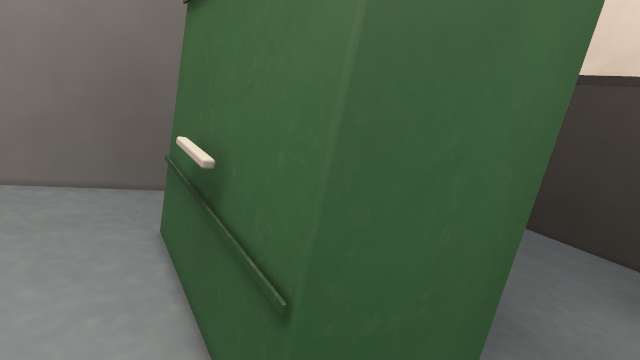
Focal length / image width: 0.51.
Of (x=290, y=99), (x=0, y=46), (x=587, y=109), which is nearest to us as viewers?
(x=290, y=99)

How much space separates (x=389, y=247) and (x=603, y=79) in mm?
2858

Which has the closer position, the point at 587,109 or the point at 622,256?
the point at 622,256

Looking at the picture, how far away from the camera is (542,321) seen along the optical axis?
1.279 metres

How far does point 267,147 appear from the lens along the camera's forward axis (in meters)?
0.585

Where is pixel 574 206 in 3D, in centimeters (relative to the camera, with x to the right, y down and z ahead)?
(193.9, 20.2, 256.3)

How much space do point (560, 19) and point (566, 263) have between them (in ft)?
6.505

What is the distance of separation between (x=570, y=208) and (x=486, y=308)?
7.600ft

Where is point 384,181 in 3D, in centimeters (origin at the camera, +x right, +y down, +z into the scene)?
(9.7, 0.2, 50.8)

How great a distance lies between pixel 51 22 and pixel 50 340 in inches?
52.17

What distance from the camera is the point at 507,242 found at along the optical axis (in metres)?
0.792

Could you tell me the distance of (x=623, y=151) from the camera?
2.348 metres

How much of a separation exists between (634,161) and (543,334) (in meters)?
1.881

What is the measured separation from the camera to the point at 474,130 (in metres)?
0.596

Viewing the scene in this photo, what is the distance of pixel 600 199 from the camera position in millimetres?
2437

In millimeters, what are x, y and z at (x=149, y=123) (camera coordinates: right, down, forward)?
(-864, -286, 1705)

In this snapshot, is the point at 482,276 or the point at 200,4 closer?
the point at 482,276

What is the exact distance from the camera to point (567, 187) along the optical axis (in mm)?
2607

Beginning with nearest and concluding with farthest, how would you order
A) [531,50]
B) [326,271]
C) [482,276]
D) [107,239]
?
[326,271] < [531,50] < [482,276] < [107,239]

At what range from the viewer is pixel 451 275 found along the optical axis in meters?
0.694

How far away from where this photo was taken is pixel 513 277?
166.7 cm

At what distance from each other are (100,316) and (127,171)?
1062 millimetres

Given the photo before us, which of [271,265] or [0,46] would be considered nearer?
[271,265]
